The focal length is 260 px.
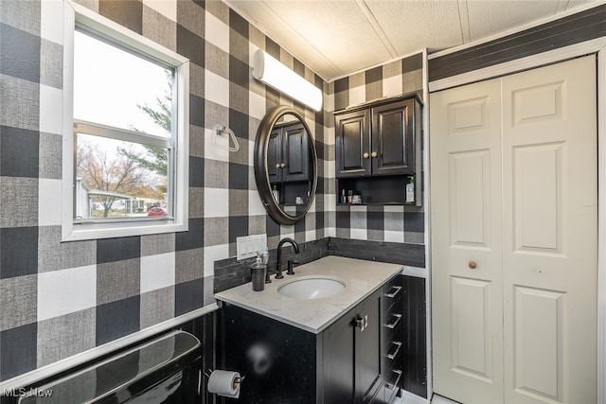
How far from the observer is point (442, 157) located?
6.21 feet

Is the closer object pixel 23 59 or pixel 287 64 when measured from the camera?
pixel 23 59

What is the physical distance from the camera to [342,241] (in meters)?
2.27

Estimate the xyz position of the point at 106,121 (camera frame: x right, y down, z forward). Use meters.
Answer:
(-0.79, -0.32, 1.04)

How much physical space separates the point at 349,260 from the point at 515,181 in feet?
4.06

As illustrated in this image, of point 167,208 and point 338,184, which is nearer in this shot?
point 167,208

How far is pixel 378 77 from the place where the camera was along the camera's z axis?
2.10 meters

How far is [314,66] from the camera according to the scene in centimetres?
212

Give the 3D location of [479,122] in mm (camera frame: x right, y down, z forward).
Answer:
(1198, -539, 1765)

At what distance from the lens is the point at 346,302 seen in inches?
49.2

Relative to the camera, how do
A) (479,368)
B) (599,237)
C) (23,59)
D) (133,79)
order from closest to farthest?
1. (23,59)
2. (133,79)
3. (599,237)
4. (479,368)

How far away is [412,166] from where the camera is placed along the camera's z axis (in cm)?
176

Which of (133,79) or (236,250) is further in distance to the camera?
(236,250)

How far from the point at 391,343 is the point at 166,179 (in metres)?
1.71

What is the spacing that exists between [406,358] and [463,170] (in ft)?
4.69

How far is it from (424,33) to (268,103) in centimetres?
112

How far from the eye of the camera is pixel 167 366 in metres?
0.95

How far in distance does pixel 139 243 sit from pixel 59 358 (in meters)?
0.44

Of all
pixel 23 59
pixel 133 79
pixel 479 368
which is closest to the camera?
pixel 23 59

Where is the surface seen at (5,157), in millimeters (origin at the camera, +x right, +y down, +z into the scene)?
(-906, -135, 792)

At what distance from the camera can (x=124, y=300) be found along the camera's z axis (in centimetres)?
104

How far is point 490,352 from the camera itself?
1.73 meters

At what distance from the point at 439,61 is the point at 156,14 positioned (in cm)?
181
